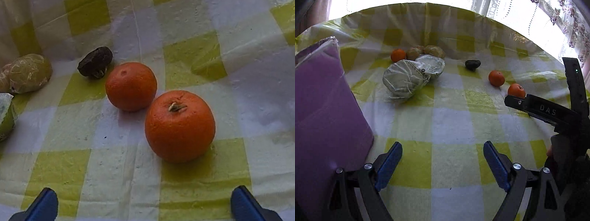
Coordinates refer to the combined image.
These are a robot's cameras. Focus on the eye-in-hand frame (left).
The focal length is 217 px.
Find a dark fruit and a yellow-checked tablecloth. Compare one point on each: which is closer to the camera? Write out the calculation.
Dark fruit: at (95, 63), depth: about 20.7 cm
Yellow-checked tablecloth: at (286, 75), depth: about 12.9 cm
Compare the depths: 12.9 < 20.7
Answer: yellow-checked tablecloth
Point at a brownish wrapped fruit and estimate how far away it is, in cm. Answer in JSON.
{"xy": [25, 74], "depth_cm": 23.3}
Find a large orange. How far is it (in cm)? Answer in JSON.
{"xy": [180, 126], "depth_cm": 11.8}
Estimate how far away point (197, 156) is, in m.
0.130
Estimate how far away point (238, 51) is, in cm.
15.9
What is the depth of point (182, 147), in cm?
12.2
